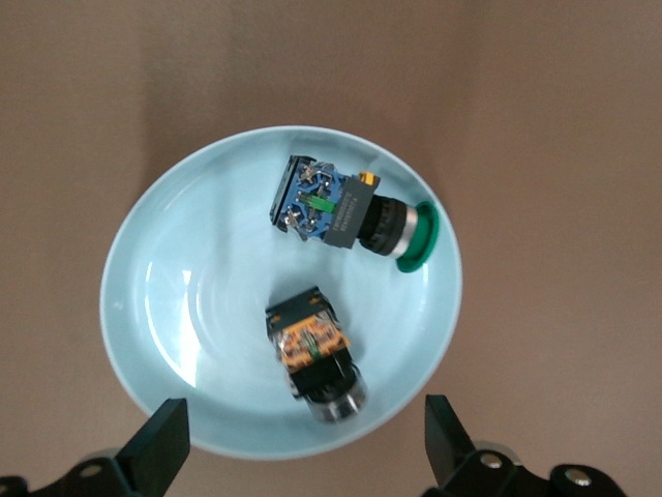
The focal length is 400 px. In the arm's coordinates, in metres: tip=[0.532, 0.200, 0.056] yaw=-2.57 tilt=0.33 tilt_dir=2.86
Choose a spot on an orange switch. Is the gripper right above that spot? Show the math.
Orange switch: pixel (316, 355)
Going straight down, the gripper lands at: (295, 349)
Offset right in the picture ~ 0.011 m
Offset up in the picture ~ -0.005 m
Picture right, in the arm's axes = (cos(yaw), sin(yaw)) = (cos(-2.57), sin(-2.57)) = (-0.841, -0.541)
Picture up, in the arm's axes = (-sin(yaw), cos(yaw)) = (0.541, -0.841)
Move = offset right * picture right + offset up * picture up = 0.011 * (-0.841, -0.541) + (-0.005) * (0.541, -0.841) = (-0.012, -0.002) m
Goal = tip + move = (0.532, 0.200) + (-0.012, -0.002) = (0.520, 0.198) m
Length of the move = sqrt((-0.012)**2 + (-0.002)**2) = 0.012 m
Lined up (within 0.02 m)? 0.012 < 0.02, so yes
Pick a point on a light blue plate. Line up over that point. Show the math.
Light blue plate: pixel (198, 290)
Going straight down, the gripper lands at: (295, 349)
Offset right in the picture ~ -0.046 m
Offset up in the picture ~ 0.027 m
Picture right, in the arm's axes = (cos(yaw), sin(yaw)) = (cos(-2.57), sin(-2.57)) = (-0.841, -0.541)
Picture up, in the arm's axes = (-sin(yaw), cos(yaw)) = (0.541, -0.841)
Move = offset right * picture right + offset up * picture up = -0.046 * (-0.841, -0.541) + 0.027 * (0.541, -0.841) = (0.053, 0.002) m
Goal = tip + move = (0.532, 0.200) + (0.053, 0.002) = (0.585, 0.202) m
Length of the move = sqrt(0.053**2 + 0.002**2) = 0.053 m
Lined up to begin with (within 0.02 m)? 0.053 >= 0.02, so no
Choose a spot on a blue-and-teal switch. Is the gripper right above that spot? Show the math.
Blue-and-teal switch: pixel (341, 213)
Going straight down, the gripper lands at: (295, 349)
Offset right in the picture ~ 0.025 m
Offset up in the picture ~ 0.069 m
Picture right, in the arm's axes = (cos(yaw), sin(yaw)) = (cos(-2.57), sin(-2.57)) = (-0.841, -0.541)
Picture up, in the arm's axes = (-sin(yaw), cos(yaw)) = (0.541, -0.841)
Move = offset right * picture right + offset up * picture up = 0.025 * (-0.841, -0.541) + 0.069 * (0.541, -0.841) = (0.016, -0.072) m
Goal = tip + move = (0.532, 0.200) + (0.016, -0.072) = (0.548, 0.128) m
Length of the move = sqrt(0.016**2 + (-0.072)**2) = 0.074 m
Lined up (within 0.02 m)? 0.074 >= 0.02, so no
